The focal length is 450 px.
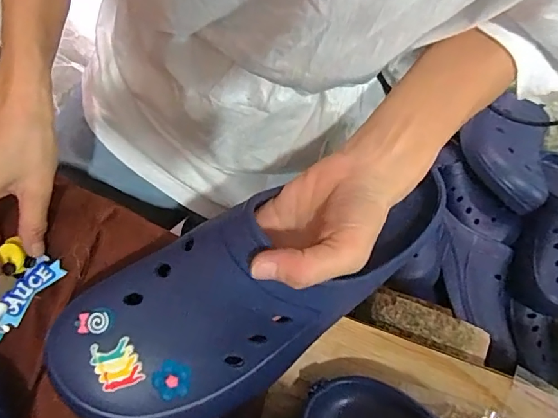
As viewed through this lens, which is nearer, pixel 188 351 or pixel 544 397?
pixel 188 351

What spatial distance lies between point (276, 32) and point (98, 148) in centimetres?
26.2

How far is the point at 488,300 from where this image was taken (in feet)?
2.409

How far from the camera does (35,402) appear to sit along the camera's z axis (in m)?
0.333

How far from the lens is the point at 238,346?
29.0 centimetres

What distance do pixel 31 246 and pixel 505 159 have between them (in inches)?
27.30

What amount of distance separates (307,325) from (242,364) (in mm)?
49

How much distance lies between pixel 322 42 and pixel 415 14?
6.1cm

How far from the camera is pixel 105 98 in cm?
47.8

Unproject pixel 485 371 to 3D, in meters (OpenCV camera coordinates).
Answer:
(0.161, 0.128, 0.388)

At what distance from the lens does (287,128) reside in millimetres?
418

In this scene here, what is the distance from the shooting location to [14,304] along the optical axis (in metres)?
0.334

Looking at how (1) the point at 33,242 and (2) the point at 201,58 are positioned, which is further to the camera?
(2) the point at 201,58

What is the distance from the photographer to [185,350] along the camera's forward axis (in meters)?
0.281

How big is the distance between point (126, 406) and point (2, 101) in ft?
0.736

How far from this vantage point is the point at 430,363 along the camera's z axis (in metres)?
0.380

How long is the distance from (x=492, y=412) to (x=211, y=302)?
23.9cm

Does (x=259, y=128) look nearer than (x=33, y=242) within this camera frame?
No

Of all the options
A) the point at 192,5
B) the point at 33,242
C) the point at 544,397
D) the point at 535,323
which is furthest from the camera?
the point at 535,323

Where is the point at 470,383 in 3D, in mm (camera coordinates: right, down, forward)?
(146, 135, 378)

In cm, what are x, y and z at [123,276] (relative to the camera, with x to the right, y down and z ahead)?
(-10.7, 4.6, 29.9)

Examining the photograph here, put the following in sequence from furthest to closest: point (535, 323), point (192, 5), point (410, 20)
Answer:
point (535, 323) > point (192, 5) > point (410, 20)

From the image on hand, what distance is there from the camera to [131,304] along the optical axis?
28.2 centimetres
